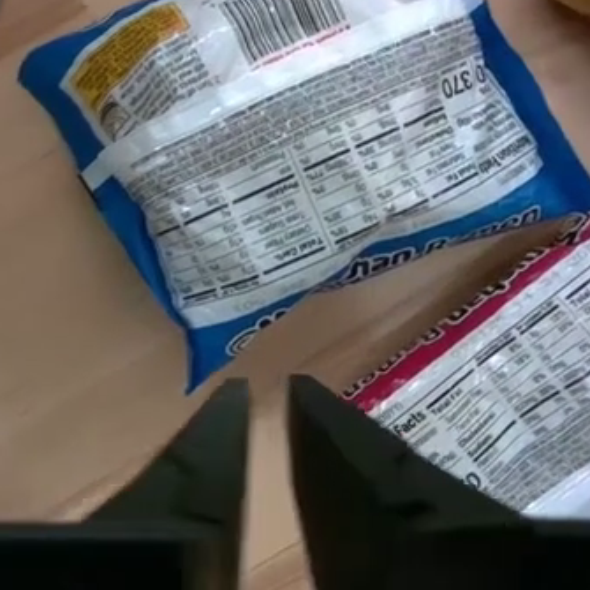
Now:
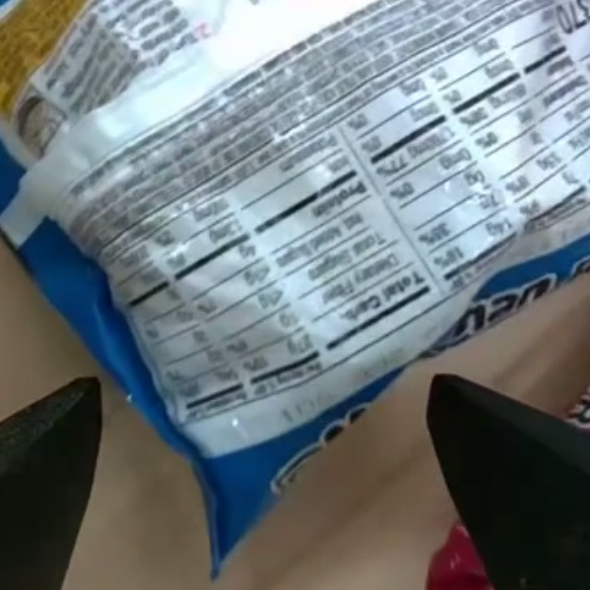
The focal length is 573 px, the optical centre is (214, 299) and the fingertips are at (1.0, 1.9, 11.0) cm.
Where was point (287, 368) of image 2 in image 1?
[240, 282]
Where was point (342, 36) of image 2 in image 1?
[296, 94]
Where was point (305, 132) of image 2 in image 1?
[267, 149]
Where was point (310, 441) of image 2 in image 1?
[250, 325]
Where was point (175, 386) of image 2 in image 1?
[177, 286]
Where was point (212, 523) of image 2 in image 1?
[189, 365]
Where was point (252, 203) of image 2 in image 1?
[233, 186]
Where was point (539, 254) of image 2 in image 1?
[399, 235]
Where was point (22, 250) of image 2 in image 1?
[94, 193]
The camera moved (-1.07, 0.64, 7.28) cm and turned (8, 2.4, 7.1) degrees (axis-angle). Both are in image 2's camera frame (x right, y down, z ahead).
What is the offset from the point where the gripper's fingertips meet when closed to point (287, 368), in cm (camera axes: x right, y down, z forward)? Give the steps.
Same point in image 1: (240, 282)
Lens distortion: small
With the camera's turn undone = (240, 282) rotated by (-8, -2.4, -7.1) degrees = (219, 360)
Shift in x = 219 - 287 = -68 px
Pixels from centre = 219 - 214 = 5 px
Depth = (focal length * move right - pixels from centre * move ahead) / shift = (573 * (-1.07) - 5 * 7.28) / (-68) = (-613.11 - 36.4) / (-68) = -649.51 / (-68) = 9.6 cm
Right of the camera = (x - centre x) * depth / focal length = (287 - 214) * 9.6 / 573 = 1.2 cm
Down from the camera = (y - centre y) * depth / focal length = (368 - 299) * 9.6 / 573 = 1.2 cm
From the fingertips = (right, down, depth) - fingertips = (1.2, 1.2, 9.6) - (1.0, 1.9, 11.0) = (0.2, -0.7, -1.4) cm
Would closing now pinch that exact spot? maybe
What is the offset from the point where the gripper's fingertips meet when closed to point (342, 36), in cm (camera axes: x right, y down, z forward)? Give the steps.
Same point in image 1: (296, 94)
Lens distortion: small
With the camera's turn undone = (296, 94) rotated by (-8, -2.4, -7.1) degrees = (249, 174)
Shift in y = 174 - 36 = 138 px
Pixels from centre = 174 - 299 = -125 px
Depth = (focal length * move down - pixels from centre * move ahead) / shift = (573 * 0.64 - (-125) * 7.28) / 138 = (366.72 - (-910)) / 138 = 1276.72 / 138 = 9.3 cm
Right of the camera = (x - centre x) * depth / focal length = (342 - 214) * 9.3 / 573 = 2.1 cm
Down from the camera = (y - centre y) * depth / focal length = (36 - 299) * 9.3 / 573 = -4.3 cm
From the fingertips = (right, down, depth) - fingertips = (2.1, -4.3, 9.3) - (1.0, 1.9, 11.0) = (1.1, -6.2, -1.7) cm
Would closing now pinch that exact spot? no
